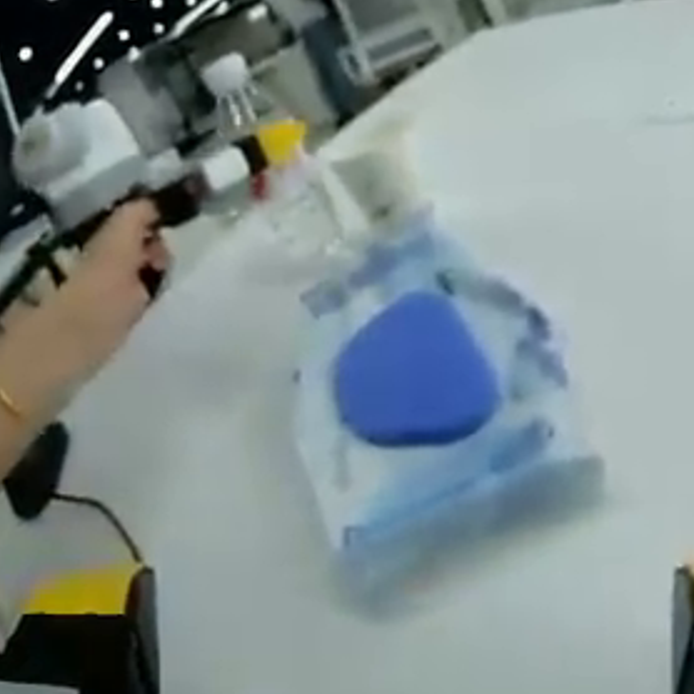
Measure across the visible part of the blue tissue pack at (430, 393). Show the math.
True span ~ 12.8 cm
Opposite edges: (300, 454), (554, 337)
Span in pixels = sqrt((554 - 300)**2 + (454 - 337)**2) = 280 px
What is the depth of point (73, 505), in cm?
31.5
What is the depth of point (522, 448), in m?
0.184
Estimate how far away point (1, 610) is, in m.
0.259
